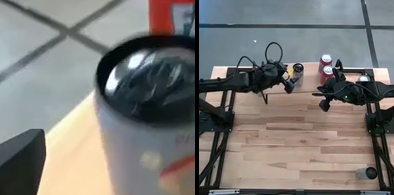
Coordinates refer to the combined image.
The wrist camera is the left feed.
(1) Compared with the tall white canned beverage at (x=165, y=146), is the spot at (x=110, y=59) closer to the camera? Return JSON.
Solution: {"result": false}
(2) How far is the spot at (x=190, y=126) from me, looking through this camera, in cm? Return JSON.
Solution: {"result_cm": 11.4}
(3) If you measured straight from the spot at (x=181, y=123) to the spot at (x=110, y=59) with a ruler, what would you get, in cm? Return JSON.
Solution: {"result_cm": 4.2}
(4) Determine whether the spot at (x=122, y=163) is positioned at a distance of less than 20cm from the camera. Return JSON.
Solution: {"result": true}
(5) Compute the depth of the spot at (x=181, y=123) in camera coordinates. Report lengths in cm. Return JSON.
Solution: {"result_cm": 11.5}
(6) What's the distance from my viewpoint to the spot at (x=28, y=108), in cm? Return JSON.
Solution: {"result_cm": 174.8}
